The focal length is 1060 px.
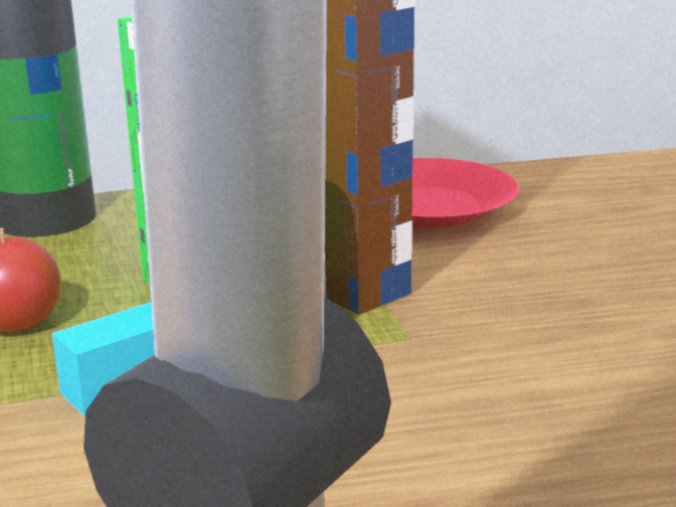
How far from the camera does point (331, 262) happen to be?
778 millimetres

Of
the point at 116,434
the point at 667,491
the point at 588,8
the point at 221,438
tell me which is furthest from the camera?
the point at 588,8

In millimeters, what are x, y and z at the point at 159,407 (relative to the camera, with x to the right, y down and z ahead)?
(-56, 49, 334)

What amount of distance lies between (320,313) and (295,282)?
0.024 metres

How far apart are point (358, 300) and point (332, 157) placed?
0.346 feet

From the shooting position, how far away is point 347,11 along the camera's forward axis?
27.13 inches

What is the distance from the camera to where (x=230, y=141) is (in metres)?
0.303

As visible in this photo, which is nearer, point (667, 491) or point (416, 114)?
point (667, 491)

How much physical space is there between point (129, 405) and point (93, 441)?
28mm

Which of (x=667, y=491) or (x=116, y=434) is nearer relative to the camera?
(x=116, y=434)

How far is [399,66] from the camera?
72.3 centimetres

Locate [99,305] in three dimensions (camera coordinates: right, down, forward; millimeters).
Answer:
(-178, 39, 794)

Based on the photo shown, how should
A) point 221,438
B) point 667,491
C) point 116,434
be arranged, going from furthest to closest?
point 667,491 → point 116,434 → point 221,438

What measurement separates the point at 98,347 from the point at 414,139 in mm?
857

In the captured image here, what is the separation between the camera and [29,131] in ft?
2.891

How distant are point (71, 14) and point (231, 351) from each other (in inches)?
24.83

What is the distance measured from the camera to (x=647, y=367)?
2.281ft

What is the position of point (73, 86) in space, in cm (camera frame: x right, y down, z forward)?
(-22.3, -14.1, 89.7)

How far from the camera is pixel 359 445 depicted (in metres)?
0.377

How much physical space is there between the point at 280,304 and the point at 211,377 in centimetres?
3.3

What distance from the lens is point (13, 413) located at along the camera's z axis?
657 mm

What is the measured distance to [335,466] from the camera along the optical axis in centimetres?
36.5

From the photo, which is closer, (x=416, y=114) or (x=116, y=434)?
(x=116, y=434)
